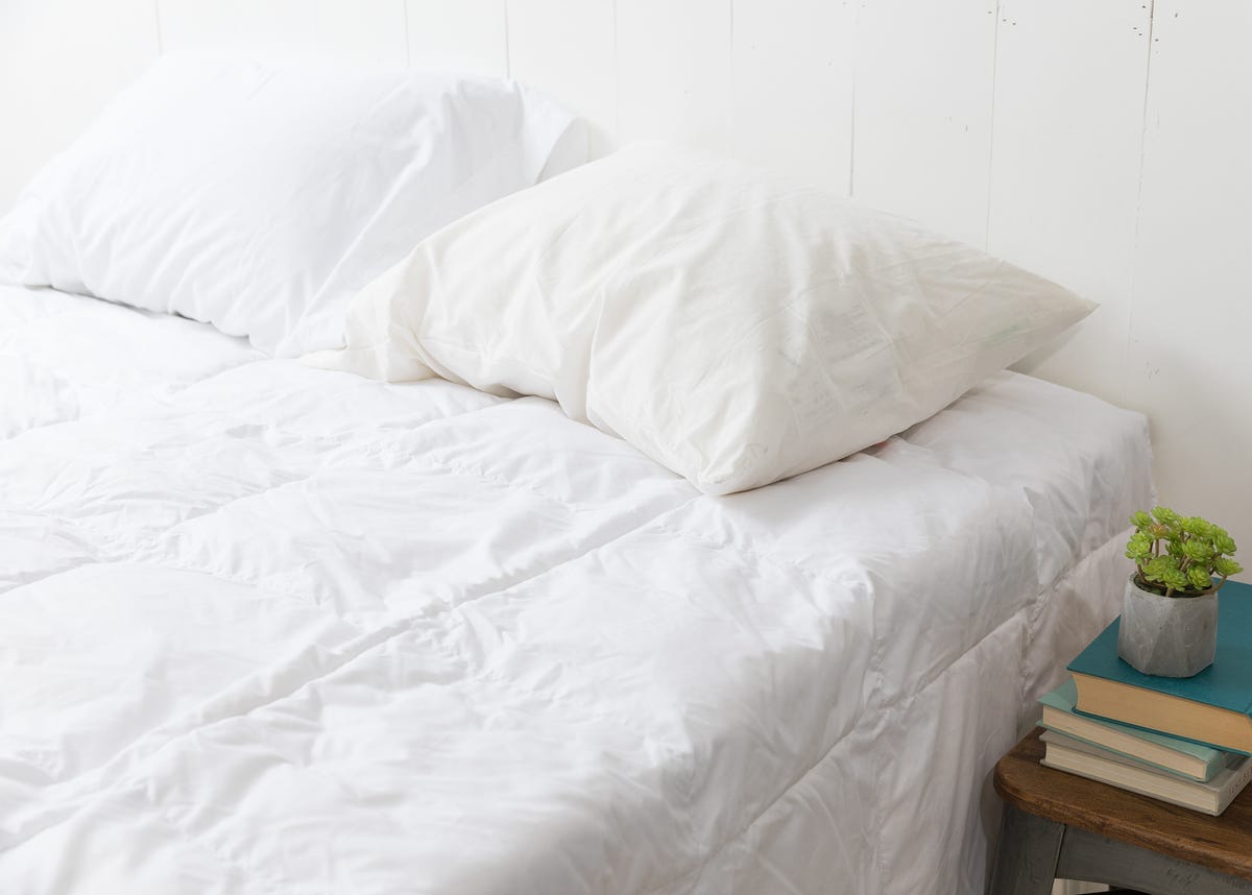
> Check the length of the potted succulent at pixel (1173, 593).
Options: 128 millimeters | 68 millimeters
128 millimeters
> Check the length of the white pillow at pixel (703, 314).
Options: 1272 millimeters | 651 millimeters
651 millimeters
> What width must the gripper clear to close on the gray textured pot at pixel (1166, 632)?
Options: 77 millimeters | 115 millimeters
77 millimeters
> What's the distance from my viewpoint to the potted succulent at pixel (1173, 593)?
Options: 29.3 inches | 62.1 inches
62.1 inches
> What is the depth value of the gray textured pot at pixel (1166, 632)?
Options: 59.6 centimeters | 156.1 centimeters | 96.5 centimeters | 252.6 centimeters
156.1 centimeters
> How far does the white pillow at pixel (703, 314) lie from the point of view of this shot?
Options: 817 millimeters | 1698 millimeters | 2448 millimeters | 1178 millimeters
1698 millimeters
